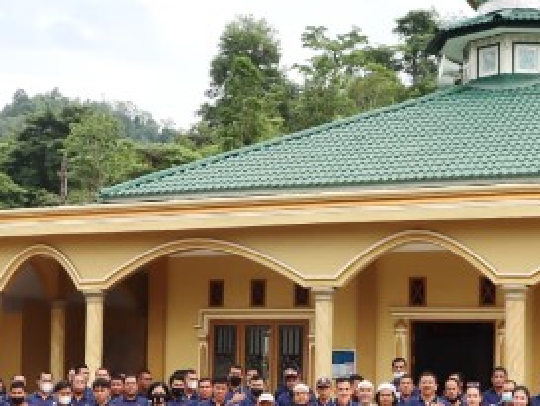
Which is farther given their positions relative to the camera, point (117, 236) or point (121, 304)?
point (121, 304)

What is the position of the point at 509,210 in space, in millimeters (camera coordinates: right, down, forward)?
(2954, 98, 14864)

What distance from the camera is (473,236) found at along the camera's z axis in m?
15.4

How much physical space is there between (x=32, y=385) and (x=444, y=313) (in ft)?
24.4

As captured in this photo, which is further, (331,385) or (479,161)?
(479,161)

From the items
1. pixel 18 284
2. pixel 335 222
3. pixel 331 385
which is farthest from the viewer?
pixel 18 284

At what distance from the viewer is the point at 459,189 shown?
1514 centimetres

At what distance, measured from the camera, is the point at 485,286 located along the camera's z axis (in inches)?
682

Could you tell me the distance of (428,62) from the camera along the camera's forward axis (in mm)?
56399

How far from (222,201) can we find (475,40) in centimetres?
746

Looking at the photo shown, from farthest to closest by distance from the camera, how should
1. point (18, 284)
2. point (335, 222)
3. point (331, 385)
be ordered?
point (18, 284), point (335, 222), point (331, 385)

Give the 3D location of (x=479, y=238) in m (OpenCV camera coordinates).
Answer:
(2.67, 0.45, 15.32)

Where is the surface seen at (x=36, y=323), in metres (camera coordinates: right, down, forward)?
(-4.04, 2.09, 20.87)

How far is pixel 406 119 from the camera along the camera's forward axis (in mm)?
20138

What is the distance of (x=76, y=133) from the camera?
45806mm

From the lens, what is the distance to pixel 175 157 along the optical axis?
4436cm

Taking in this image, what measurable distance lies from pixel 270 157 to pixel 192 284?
94.6 inches

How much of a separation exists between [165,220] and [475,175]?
4.36 m

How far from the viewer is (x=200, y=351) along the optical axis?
18.7m

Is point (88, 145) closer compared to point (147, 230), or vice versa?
point (147, 230)

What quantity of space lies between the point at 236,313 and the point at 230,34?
37945mm

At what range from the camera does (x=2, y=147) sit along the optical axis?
51281mm

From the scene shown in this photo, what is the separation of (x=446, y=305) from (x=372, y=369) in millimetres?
1420
